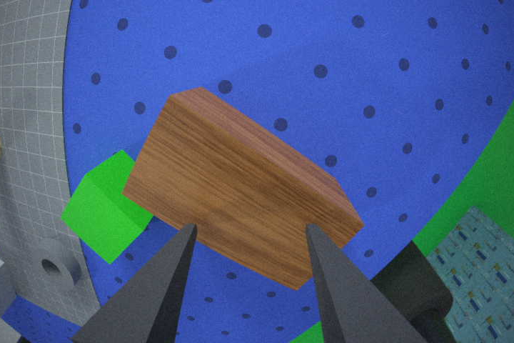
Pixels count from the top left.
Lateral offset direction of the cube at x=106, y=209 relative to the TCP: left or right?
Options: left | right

left

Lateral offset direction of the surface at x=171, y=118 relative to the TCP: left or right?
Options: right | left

left

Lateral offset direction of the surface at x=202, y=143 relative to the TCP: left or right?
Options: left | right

left

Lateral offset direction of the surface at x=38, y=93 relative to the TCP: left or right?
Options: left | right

left

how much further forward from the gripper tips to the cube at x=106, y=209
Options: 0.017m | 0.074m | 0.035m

0.017m

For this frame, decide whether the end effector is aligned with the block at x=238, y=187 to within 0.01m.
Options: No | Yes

No

